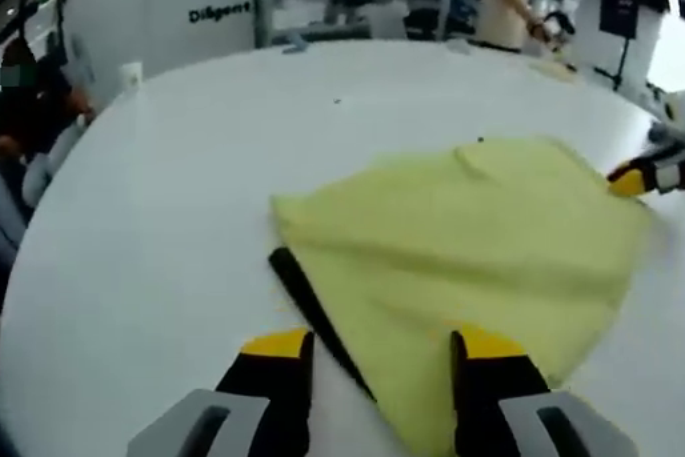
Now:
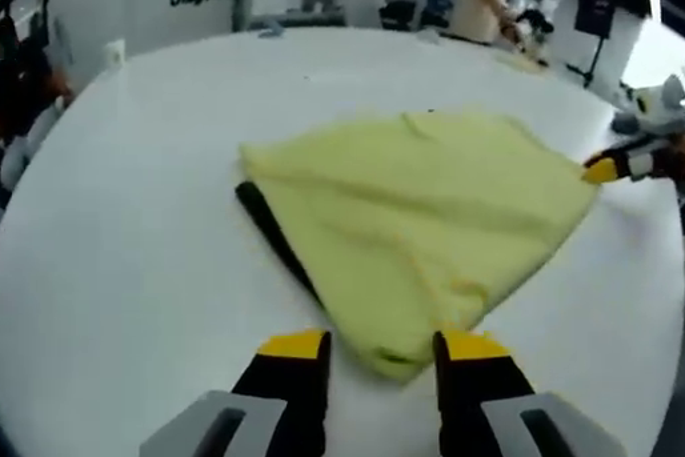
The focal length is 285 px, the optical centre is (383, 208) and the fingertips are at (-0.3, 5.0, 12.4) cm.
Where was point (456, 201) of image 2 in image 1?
[520, 264]
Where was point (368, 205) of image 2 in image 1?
[425, 281]
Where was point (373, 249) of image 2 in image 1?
[430, 333]
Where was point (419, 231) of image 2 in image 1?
[481, 307]
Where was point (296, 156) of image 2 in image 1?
[335, 212]
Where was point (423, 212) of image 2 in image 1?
[485, 282]
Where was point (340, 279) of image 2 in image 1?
[396, 376]
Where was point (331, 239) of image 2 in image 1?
[383, 326]
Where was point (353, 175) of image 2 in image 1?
[405, 239]
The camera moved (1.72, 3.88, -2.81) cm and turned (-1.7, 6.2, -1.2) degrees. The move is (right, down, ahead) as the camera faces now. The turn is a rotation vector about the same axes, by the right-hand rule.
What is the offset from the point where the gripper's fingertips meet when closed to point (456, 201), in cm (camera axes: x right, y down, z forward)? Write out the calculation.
In image 1: (520, 264)
Lens distortion: too large to triangulate
Depth by eye ≈ 21.5 cm
Right of the camera ≈ 5.7 cm
Down from the camera ≈ -0.5 cm
From the fingertips = (right, down, depth) - fingertips = (5.7, -0.5, 21.5) - (-0.3, 5.0, 12.4) = (6.0, -5.5, 9.1) cm
Between the fingers? no
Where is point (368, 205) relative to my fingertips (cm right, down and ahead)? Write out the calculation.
In image 1: (425, 281)
Lens distortion: small
With the camera's turn undone = (425, 281) rotated by (1.7, -6.2, 1.2) degrees = (392, 272)
Shift in y = 272 - 205 = 67 px
Pixels from centre = 272 - 208 = 64 px
Depth = (focal length * move down - pixels from centre * move ahead) / shift = (285 * 3.88 - 64 * (-2.81)) / 67 = (1105.8 - (-179.84)) / 67 = 1285.64 / 67 = 19.2 cm
Right of the camera = (x - centre x) * depth / focal length = (368 - 383) * 19.2 / 285 = -1.0 cm
Down from the camera = (y - centre y) * depth / focal length = (205 - 208) * 19.2 / 285 = -0.2 cm
From the fingertips = (right, down, depth) - fingertips = (-1.0, -0.2, 19.2) - (-0.3, 5.0, 12.4) = (-0.7, -5.2, 6.8) cm
Between the fingers? no
